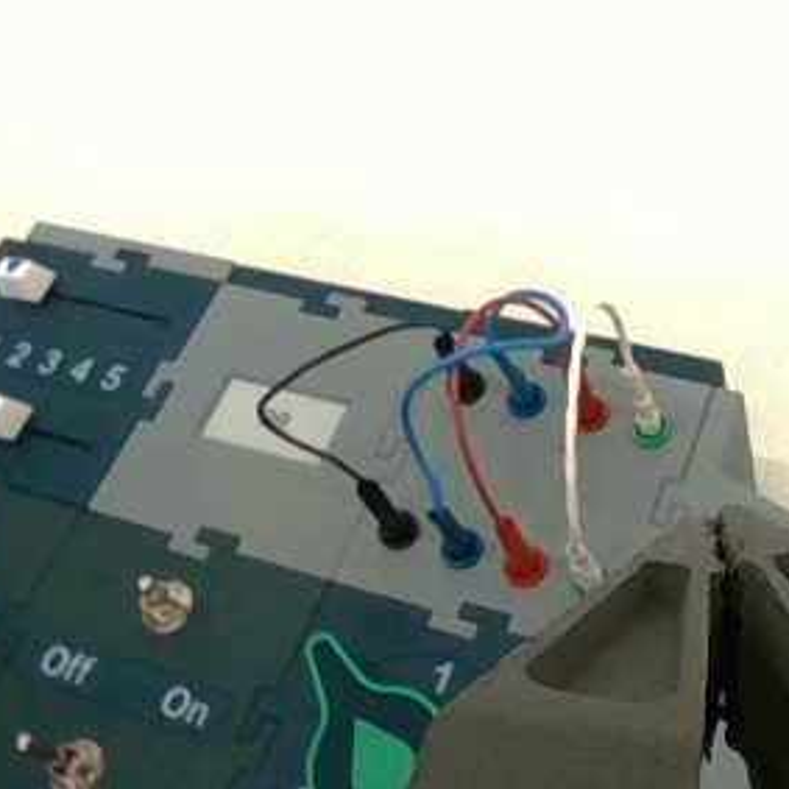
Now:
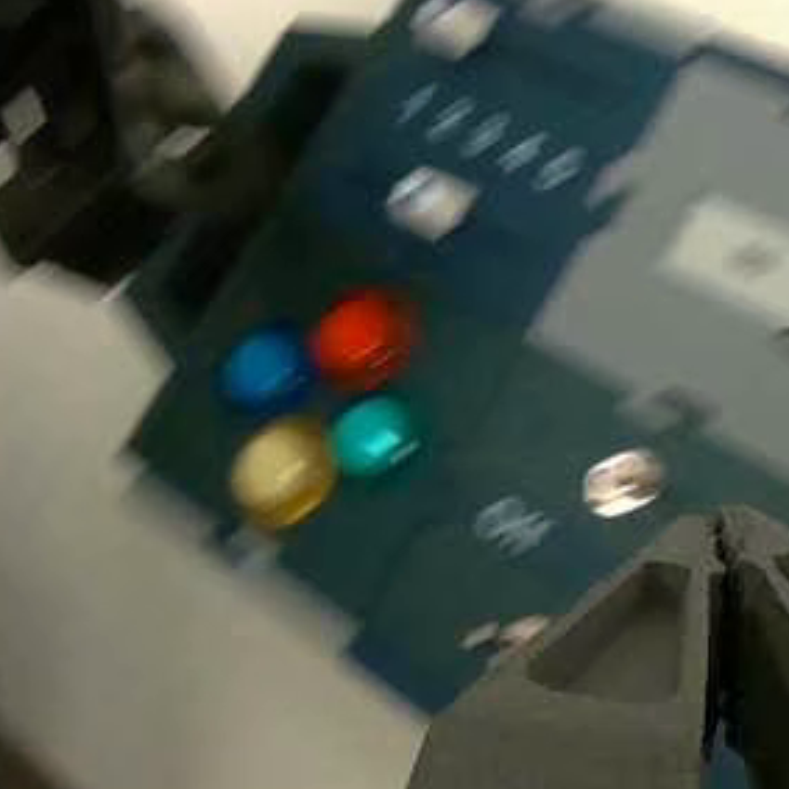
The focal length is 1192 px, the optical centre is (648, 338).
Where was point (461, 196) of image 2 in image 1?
[20, 410]
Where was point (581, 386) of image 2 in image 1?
[130, 539]
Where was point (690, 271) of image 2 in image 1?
[228, 432]
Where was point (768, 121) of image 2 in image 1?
[292, 314]
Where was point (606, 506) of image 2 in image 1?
[149, 630]
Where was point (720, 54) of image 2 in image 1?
[251, 273]
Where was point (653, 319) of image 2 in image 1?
[191, 476]
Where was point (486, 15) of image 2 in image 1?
[50, 273]
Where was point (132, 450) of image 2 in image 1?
out of view
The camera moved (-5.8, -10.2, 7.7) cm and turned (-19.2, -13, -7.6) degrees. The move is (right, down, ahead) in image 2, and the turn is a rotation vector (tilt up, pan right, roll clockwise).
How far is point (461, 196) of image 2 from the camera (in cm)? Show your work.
Same point in image 1: (20, 410)
Lens distortion: small
Corrected for the turn = (20, 410) rotated by (19.2, 13, 7.6) degrees = (337, -51)
Parallax in y = -51 - 196 = -247 px
Pixels from centre = -51 - 338 = -389 px
Depth = (focal length × move down - pixels from centre × move ahead) / parallax = (1192 × (-10.2) - (-389) × 7.7) / (-247) = (-12158.4 - (-2995.3)) / (-247) = -9163.1 / (-247) = 37.1 cm
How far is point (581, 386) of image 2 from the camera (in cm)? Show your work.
Same point in image 1: (130, 539)
Lens distortion: small
Corrected for the turn = (130, 539) rotated by (19.2, 13, 7.6) degrees = (431, 86)
Parallax in y = 86 - 386 = -300 px
Pixels from centre = 86 - 338 = -252 px
Depth = (focal length × move down - pixels from centre × move ahead) / parallax = (1192 × (-10.2) - (-252) × 7.7) / (-300) = (-12158.4 - (-1940.4)) / (-300) = -10218 / (-300) = 34.1 cm
